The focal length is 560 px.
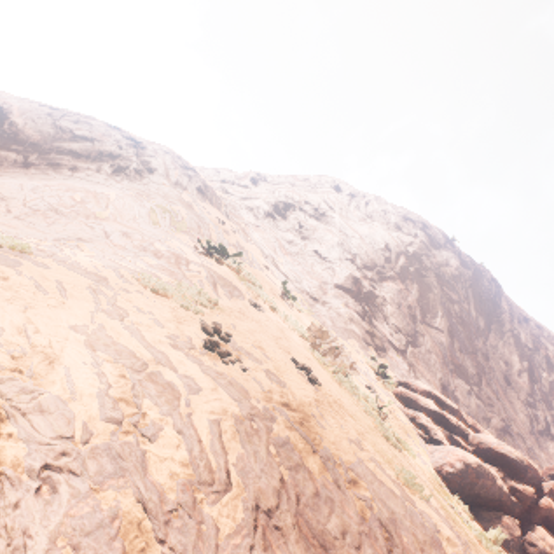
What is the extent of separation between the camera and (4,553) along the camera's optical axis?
3.20m

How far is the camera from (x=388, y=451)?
9.92m

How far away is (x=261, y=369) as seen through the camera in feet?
28.6

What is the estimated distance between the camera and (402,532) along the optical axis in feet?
23.6

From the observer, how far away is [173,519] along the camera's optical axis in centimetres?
452

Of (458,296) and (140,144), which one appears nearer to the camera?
(140,144)

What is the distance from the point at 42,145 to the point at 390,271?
19.4m

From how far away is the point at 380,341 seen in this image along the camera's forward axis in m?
25.2

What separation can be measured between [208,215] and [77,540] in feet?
58.2

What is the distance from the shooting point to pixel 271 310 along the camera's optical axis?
15334 millimetres

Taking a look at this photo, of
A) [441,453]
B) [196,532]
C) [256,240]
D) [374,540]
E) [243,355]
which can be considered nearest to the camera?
[196,532]

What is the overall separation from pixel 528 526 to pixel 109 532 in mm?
14610

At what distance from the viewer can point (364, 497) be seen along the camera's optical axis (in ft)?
23.5

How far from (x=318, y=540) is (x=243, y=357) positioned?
3.37 m

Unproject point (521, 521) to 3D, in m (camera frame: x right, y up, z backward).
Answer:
(6.78, -6.86, -15.36)

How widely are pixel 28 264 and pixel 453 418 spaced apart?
14962 mm

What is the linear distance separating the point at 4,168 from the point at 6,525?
711 inches

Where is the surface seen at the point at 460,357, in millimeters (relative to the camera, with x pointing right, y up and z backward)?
(10854, -4920, -33529)

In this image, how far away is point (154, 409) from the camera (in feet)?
18.2

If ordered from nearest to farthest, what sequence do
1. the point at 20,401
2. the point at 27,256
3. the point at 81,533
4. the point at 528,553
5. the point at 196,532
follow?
1. the point at 81,533
2. the point at 20,401
3. the point at 196,532
4. the point at 27,256
5. the point at 528,553

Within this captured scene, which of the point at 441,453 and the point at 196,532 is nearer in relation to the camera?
the point at 196,532

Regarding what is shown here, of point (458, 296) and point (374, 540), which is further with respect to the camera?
point (458, 296)

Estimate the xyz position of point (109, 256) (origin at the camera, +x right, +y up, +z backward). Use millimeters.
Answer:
(-3408, 384, -11224)
